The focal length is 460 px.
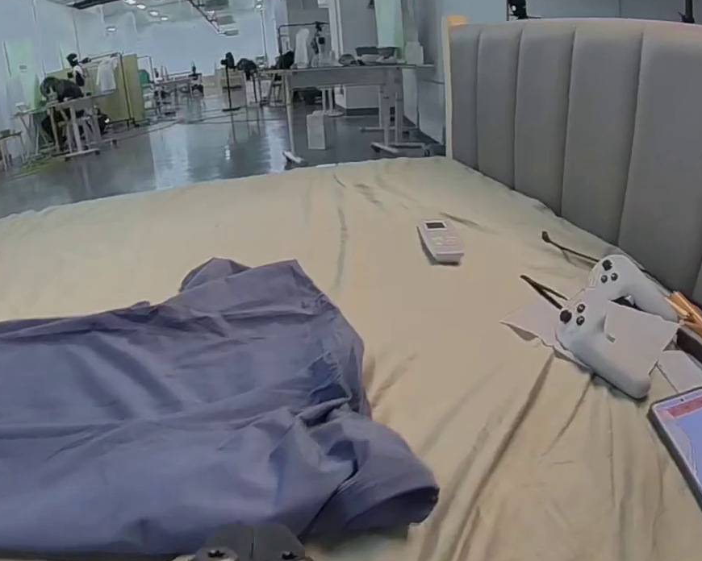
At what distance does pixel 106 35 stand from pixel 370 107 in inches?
179.31

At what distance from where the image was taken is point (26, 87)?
580.7cm

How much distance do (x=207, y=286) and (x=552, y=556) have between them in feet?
1.442

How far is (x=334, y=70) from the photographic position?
306.2 centimetres

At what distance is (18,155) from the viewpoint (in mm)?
5447

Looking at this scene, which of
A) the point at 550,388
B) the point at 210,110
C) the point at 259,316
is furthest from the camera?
the point at 210,110

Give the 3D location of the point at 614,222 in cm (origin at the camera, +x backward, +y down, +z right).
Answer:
(-65.6, -9.8, 41.7)

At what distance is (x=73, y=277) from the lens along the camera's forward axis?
60.1cm

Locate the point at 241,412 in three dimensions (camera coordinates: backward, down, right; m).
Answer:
(-0.355, 0.108, -0.088)

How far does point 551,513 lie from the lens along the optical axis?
27.4 centimetres

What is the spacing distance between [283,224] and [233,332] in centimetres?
33.6

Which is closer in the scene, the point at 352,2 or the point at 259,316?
the point at 259,316

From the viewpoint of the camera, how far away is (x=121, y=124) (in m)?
6.488

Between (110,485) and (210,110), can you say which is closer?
(110,485)

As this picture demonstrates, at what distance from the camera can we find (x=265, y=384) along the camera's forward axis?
0.388m

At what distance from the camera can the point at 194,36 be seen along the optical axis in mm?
6649

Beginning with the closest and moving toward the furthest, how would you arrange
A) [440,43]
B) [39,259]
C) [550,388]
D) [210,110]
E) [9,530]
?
[9,530] → [550,388] → [39,259] → [440,43] → [210,110]

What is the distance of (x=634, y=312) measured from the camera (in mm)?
485

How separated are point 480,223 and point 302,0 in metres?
7.588

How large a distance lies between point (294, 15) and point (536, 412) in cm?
792.1

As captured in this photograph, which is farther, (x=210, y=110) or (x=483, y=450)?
(x=210, y=110)

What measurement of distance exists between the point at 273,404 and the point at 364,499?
13.4 cm

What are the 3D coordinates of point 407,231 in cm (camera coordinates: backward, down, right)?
(-72.4, -7.7, 9.1)
